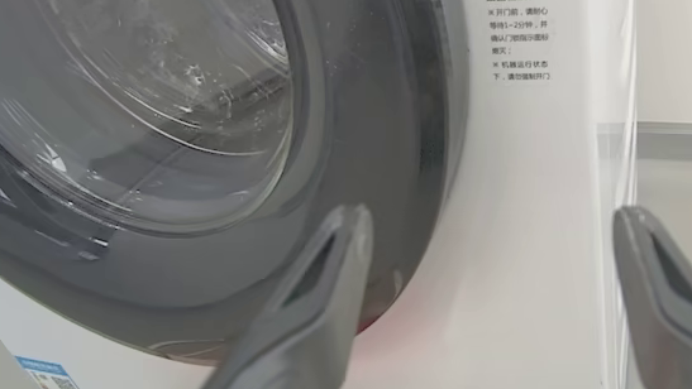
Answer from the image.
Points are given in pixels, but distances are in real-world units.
The vector from pixel (458,22) to pixel (158,119) has a length of 10.5 inches.
Along the camera's viewing axis, pixel (195,331) is 17.5 inches out.
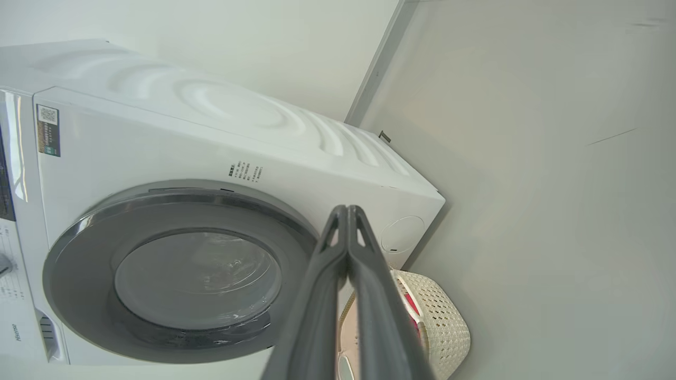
The vector from pixel (623,272) to pixel (505,270) has a length of 6.2 inches.
Along the camera's viewing axis, pixel (360,32) is 32.1 inches out.
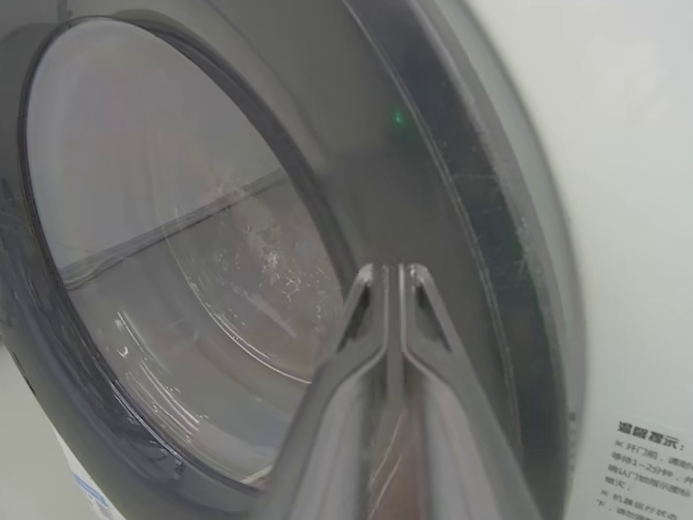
The vector from pixel (588,377) to pixel (584,93) has a length of 3.4 inches.
Along the camera's viewing axis, pixel (623,363) is 5.7 inches out.
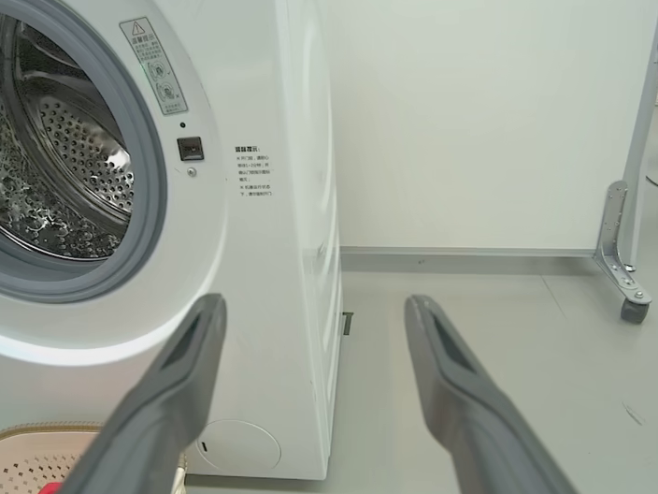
The vector from pixel (443,129) to pixel (179,210) has a length of 25.3 inches.
Along the camera's viewing axis, pixel (443,129) is 36.4 inches out.
